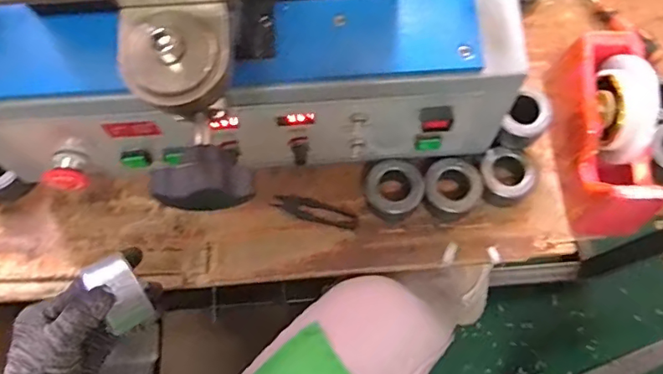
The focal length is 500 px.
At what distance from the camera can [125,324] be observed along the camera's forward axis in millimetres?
434

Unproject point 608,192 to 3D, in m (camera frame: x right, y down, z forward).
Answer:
(0.262, 0.005, 0.463)

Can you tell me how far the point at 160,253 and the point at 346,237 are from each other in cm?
20.2

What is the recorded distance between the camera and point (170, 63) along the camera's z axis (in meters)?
0.275

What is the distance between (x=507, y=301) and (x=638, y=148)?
0.724 metres

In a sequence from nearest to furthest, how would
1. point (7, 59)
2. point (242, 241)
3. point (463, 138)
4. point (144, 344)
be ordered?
1. point (7, 59)
2. point (463, 138)
3. point (242, 241)
4. point (144, 344)

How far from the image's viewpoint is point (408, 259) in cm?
53.8

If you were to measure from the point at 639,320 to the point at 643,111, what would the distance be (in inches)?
32.86

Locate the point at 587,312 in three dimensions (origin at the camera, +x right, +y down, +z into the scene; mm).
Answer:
(562, 273, 1089)

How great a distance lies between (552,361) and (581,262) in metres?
0.224

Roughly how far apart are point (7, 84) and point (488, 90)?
400 mm

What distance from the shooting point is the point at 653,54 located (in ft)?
1.905

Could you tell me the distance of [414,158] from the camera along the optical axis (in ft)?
1.802

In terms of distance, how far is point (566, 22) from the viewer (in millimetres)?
629

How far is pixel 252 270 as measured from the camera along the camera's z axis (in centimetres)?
53.7

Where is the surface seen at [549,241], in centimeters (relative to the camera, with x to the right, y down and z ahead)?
(23.7, 5.9, 53.7)

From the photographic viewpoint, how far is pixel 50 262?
0.548 metres

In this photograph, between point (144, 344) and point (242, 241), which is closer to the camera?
point (242, 241)

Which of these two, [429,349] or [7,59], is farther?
[429,349]

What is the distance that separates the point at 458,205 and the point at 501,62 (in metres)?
0.175

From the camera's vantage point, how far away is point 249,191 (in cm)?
32.8

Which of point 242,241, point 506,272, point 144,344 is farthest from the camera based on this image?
point 506,272

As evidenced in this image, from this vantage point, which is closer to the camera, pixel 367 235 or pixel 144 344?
pixel 367 235
